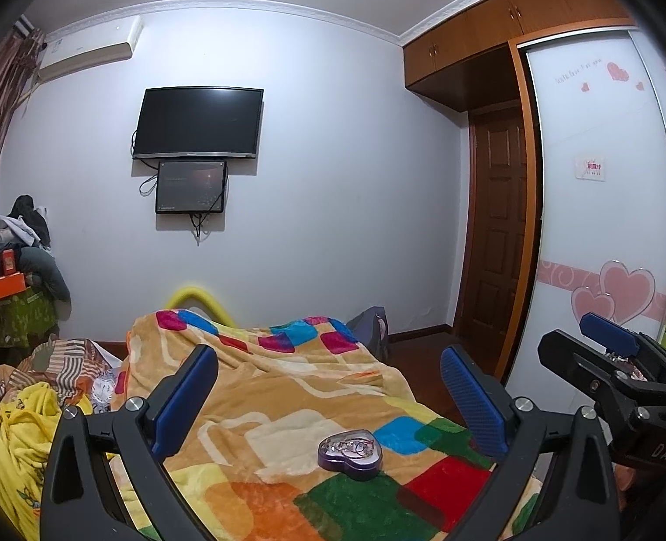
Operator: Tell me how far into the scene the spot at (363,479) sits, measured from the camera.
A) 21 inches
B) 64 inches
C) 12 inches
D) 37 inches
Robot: C
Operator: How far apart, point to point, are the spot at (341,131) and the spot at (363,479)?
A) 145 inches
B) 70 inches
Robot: B
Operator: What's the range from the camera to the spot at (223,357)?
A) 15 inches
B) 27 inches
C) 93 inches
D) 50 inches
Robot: B
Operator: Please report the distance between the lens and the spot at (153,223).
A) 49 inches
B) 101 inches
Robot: A
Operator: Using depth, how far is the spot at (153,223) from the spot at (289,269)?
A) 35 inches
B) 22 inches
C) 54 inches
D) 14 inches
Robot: A
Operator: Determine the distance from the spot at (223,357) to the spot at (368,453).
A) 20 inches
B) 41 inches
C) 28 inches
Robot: A
